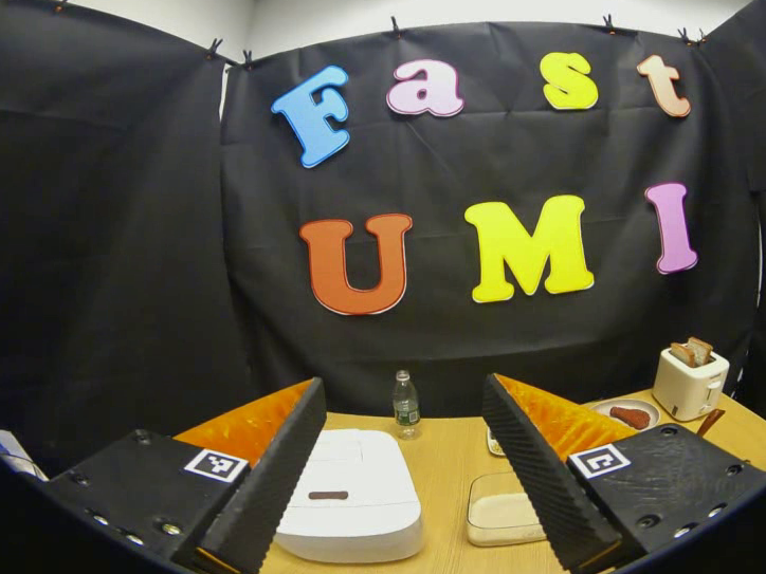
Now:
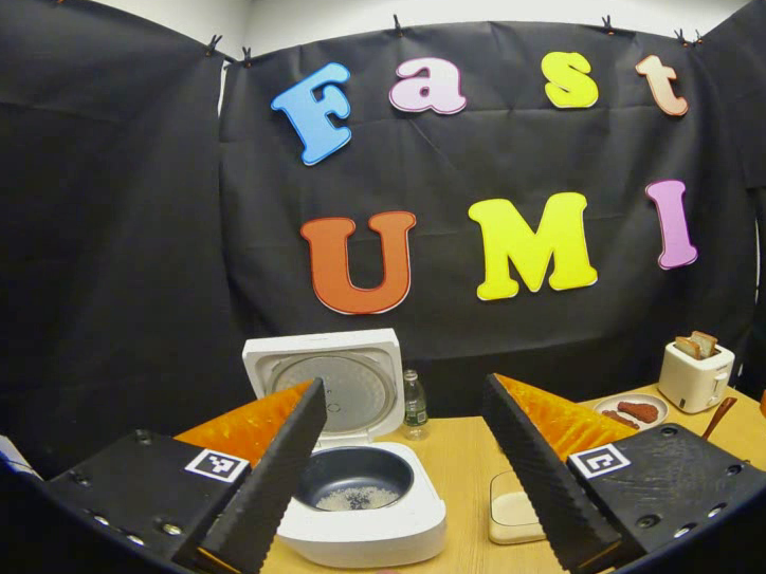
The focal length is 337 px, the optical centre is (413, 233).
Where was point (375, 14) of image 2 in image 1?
[375, 15]
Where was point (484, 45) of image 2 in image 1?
[482, 47]
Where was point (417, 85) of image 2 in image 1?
[414, 87]
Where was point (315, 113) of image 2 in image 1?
[314, 116]
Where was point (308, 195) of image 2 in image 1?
[307, 197]
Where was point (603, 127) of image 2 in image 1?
[603, 129]
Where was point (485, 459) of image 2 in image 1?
[472, 460]
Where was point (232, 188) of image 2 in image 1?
[233, 191]
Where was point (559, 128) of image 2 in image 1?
[557, 130]
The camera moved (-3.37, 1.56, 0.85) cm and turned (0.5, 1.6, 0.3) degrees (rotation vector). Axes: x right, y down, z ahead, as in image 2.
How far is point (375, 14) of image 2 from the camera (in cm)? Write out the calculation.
In image 1: (375, 15)
Lens distortion: too large to triangulate
Depth ≈ 99.0 cm
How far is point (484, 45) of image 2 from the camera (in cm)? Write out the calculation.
In image 1: (482, 47)
Lens distortion: too large to triangulate
Depth ≈ 87.2 cm
